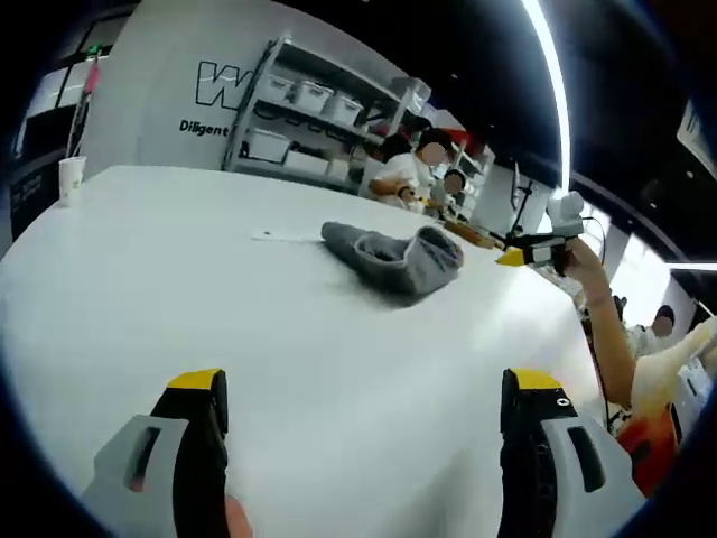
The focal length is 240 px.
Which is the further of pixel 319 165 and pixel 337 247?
pixel 319 165

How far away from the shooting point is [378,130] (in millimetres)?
2824

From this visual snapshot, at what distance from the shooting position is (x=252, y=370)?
0.451ft

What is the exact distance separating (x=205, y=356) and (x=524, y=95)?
13.078ft

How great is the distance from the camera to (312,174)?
85.95 inches

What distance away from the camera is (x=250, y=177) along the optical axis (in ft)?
2.476

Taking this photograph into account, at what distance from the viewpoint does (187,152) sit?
1.632 metres

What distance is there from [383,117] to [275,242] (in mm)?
3201

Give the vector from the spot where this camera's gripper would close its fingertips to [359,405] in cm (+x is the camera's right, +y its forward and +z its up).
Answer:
(0.0, 1.9, -4.3)

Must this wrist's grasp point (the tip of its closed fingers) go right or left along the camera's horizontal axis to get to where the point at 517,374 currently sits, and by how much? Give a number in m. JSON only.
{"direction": "right", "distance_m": 0.077}

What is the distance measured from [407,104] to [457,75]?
4.200 ft

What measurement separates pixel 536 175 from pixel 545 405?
6597mm

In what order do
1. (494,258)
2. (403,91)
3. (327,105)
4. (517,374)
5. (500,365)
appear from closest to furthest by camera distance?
1. (517,374)
2. (500,365)
3. (494,258)
4. (327,105)
5. (403,91)

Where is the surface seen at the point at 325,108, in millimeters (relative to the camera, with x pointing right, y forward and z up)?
(-364, 1893, 1544)

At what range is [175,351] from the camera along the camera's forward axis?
0.117 meters

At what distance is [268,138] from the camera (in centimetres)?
179.5

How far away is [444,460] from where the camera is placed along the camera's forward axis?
0.114 m

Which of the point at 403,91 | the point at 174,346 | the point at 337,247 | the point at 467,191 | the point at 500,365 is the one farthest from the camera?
the point at 467,191

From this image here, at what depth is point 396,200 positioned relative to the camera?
1525mm

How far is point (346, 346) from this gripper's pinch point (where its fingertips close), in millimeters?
74

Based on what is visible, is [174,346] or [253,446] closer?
[253,446]

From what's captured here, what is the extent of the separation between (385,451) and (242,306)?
16.3 cm

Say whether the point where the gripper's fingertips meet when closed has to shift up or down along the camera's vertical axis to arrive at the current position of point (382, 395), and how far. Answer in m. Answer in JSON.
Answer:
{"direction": "down", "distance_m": 0.044}

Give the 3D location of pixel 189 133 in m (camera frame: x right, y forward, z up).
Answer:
(-1.662, 1.542, 1.289)

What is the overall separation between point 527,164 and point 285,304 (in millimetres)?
6254

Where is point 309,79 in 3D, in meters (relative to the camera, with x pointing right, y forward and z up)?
(-0.576, 1.910, 2.041)

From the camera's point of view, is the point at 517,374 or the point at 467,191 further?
the point at 467,191
